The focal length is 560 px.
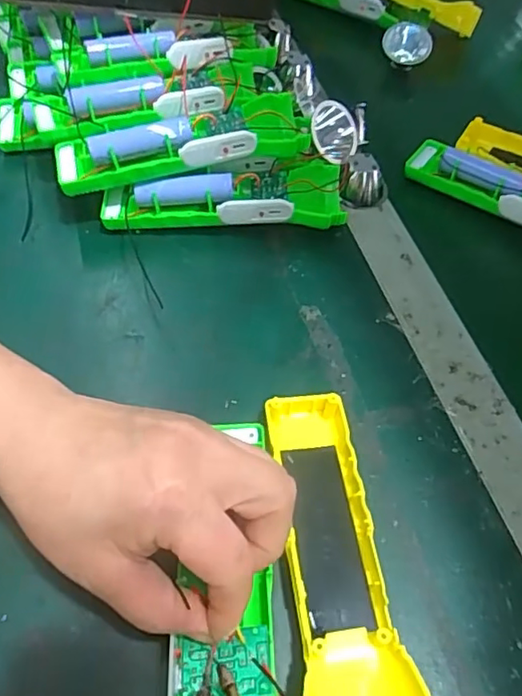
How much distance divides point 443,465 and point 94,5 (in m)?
0.41

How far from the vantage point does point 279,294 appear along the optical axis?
374mm

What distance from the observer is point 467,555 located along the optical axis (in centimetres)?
28.3

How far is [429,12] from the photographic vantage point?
1.831 ft

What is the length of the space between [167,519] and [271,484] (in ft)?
0.14

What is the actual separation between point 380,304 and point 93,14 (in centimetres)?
30.9

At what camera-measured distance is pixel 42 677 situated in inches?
9.78

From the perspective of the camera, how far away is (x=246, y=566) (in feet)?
0.68

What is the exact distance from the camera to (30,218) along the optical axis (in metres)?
0.40

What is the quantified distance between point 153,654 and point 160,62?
15.35 inches

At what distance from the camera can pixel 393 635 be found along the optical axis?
0.24 meters

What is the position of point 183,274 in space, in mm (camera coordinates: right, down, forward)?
(-52, -50, 386)

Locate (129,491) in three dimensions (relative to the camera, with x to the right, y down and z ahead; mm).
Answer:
(-45, 49, 196)

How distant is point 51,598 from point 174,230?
0.796 feet

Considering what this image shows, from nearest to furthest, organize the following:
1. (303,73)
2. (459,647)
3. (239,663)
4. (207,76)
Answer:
(239,663) < (459,647) < (207,76) < (303,73)

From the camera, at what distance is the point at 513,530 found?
0.29 metres

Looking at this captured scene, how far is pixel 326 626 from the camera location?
0.25 metres

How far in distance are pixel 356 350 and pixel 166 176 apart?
0.17 metres

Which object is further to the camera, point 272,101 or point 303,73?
point 303,73

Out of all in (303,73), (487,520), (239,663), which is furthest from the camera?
(303,73)

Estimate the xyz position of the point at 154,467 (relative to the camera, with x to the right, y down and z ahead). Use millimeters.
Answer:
(-37, 42, 200)

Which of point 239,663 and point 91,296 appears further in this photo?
point 91,296
